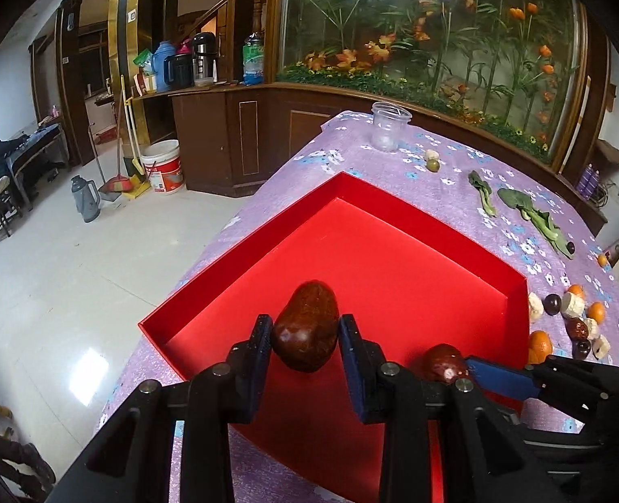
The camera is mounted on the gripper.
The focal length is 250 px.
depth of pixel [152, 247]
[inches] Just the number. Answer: 48.4
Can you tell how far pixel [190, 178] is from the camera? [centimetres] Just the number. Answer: 154.8
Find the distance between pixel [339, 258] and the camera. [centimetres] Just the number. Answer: 21.2
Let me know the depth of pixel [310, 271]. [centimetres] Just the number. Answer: 19.7
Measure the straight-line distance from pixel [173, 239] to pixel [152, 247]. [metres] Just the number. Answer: 0.142
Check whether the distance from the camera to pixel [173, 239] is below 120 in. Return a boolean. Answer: True
